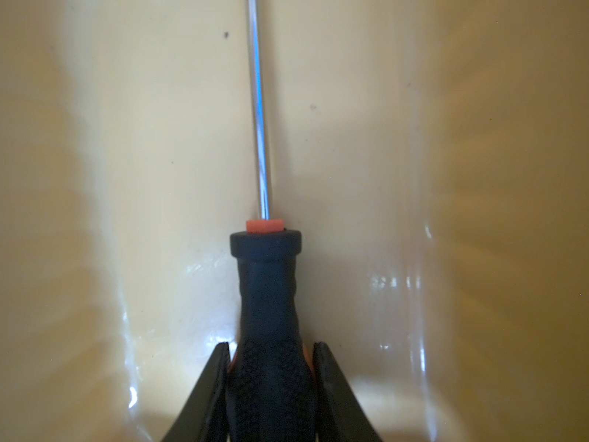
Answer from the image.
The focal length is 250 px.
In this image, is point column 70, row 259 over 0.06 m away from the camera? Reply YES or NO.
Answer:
YES
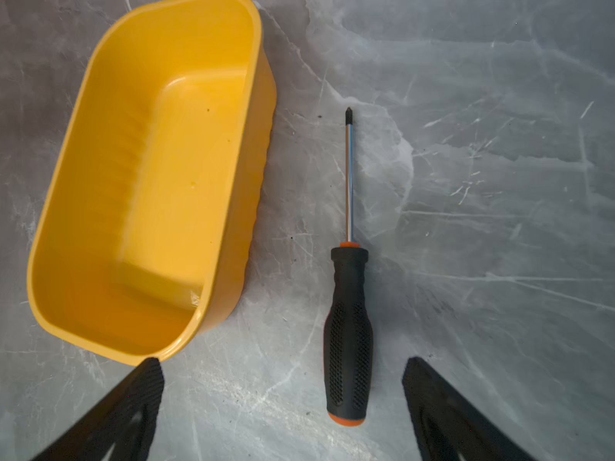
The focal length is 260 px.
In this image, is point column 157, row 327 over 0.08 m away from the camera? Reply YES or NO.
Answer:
YES
